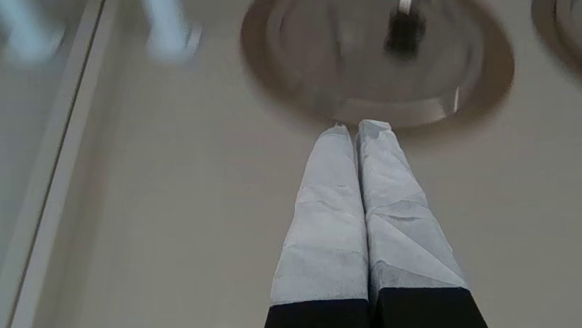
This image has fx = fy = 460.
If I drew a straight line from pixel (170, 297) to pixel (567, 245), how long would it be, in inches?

13.2 in

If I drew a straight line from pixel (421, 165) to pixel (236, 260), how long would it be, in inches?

7.6 in

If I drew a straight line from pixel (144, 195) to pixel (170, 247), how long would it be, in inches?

2.4 in

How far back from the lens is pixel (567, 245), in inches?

15.2 in

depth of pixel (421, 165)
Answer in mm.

433 mm

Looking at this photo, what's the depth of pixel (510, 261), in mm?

380 mm

